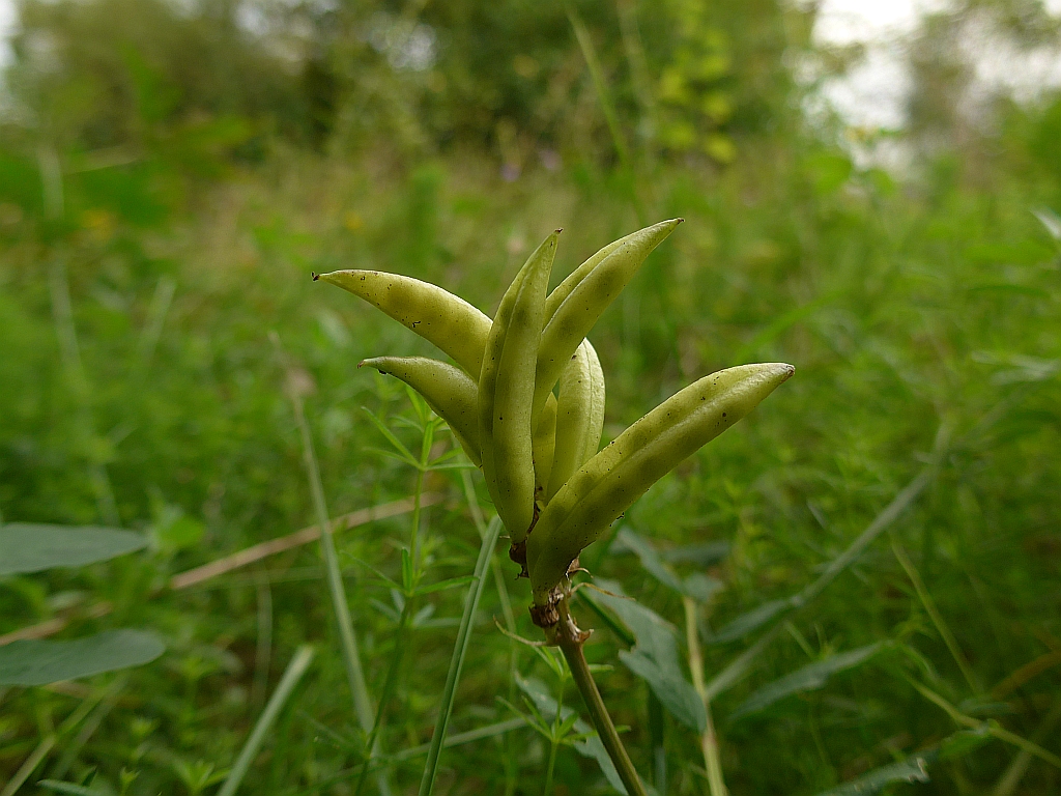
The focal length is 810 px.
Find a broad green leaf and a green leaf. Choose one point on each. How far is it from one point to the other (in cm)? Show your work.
Broad green leaf: pixel (655, 656), depth: about 12.8 cm
Green leaf: pixel (804, 679), depth: about 12.9 cm
Gap across the image: about 2.4 cm
Depth gap = 12.9 - 12.8 = 0.1 cm
Distance = sqrt(gap across the image^2 + depth gap^2) = sqrt(2.4^2 + 0.1^2) = 2.4 cm
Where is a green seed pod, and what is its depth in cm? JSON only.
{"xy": [513, 392], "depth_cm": 8.9}
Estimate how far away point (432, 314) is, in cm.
9.7
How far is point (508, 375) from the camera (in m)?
0.089
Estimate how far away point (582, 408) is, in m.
0.099
